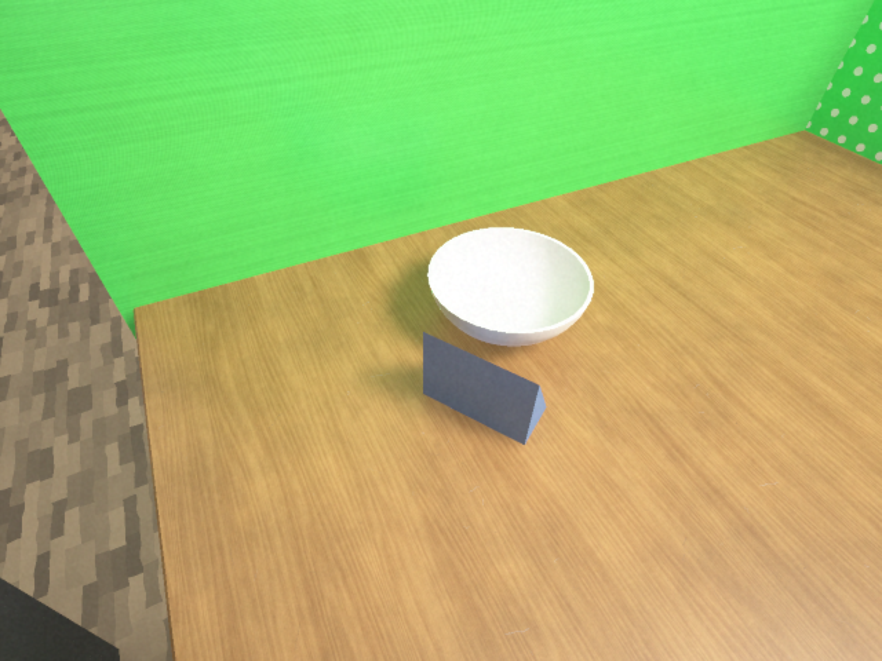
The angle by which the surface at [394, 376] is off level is 0 deg.
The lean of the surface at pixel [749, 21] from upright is 0 deg.
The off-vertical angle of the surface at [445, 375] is 0 deg.
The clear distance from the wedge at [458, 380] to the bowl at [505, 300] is 24 mm.
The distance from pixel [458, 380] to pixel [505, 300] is 132 mm.
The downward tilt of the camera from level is 45 deg.
